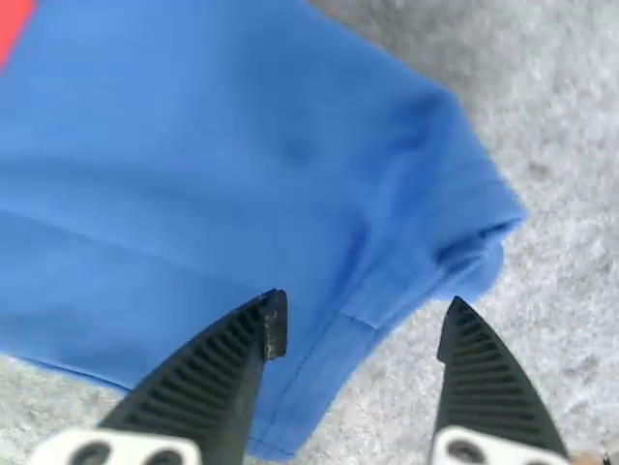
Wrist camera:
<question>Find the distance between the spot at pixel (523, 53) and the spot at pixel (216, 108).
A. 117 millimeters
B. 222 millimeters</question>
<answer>A</answer>
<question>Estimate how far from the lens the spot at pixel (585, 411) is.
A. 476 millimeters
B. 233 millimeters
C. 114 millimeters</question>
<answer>B</answer>
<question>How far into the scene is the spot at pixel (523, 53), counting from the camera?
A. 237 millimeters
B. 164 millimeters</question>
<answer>B</answer>
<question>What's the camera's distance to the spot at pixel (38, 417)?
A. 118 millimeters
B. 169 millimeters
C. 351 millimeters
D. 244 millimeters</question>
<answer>D</answer>
